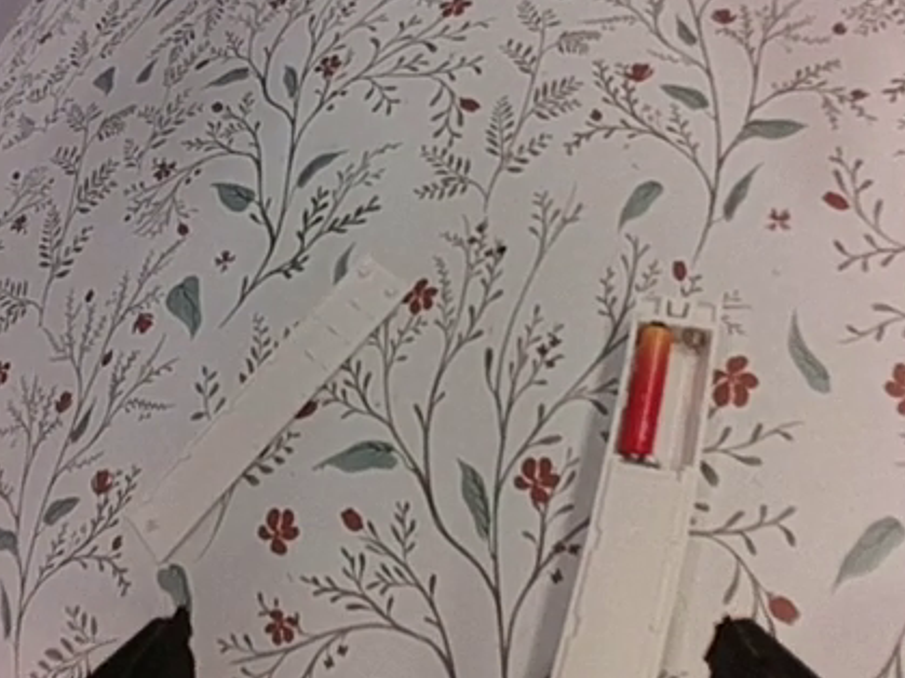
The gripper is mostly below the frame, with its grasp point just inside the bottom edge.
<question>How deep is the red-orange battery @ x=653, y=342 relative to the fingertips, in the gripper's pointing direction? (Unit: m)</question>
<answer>0.137 meters</answer>
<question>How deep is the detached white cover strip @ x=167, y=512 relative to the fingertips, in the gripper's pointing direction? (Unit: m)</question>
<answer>0.141 meters</answer>
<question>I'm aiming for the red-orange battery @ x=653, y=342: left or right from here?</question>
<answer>right</answer>
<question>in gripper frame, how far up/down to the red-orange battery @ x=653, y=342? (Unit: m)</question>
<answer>down by 0.026 meters</answer>
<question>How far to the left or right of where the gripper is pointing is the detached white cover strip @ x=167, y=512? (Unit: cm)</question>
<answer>left by 11.2 centimeters</answer>
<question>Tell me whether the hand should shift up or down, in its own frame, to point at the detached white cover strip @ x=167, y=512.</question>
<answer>down</answer>
